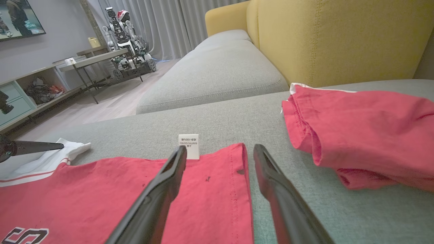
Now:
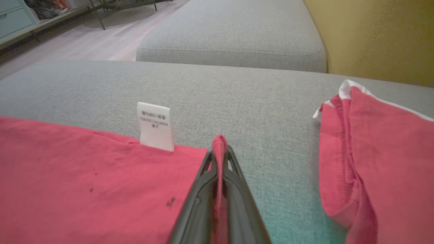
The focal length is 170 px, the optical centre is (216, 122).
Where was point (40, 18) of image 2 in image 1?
[37, 103]
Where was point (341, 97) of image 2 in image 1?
[292, 93]
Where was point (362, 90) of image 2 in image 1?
[303, 86]
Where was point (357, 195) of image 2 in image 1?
[308, 130]
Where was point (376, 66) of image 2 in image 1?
[323, 79]
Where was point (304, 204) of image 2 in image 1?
[287, 160]
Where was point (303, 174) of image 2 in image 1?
[282, 144]
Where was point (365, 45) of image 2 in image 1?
[310, 67]
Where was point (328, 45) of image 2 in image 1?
[287, 75]
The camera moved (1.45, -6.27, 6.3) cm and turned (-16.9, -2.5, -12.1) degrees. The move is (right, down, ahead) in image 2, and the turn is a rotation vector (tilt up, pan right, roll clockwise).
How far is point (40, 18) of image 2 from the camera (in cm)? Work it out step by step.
In image 1: (37, 103)
Lens distortion: too large to triangulate
Depth ≈ 178.2 cm
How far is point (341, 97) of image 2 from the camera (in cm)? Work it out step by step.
In image 1: (292, 93)
Lens distortion: small
Without the rotation = (292, 93) rotated by (16.9, 2.5, 12.1) degrees = (319, 56)
Disparity in y = 56 - 97 = -41 px
Pixels from centre = 56 - 122 = -66 px
Depth = (focal length × move down - pixels from centre × move ahead) / disparity = (170 × (-6.27) - (-66) × 6.3) / (-41) = (-1065.9 - (-415.8)) / (-41) = -650.1 / (-41) = 15.9 cm
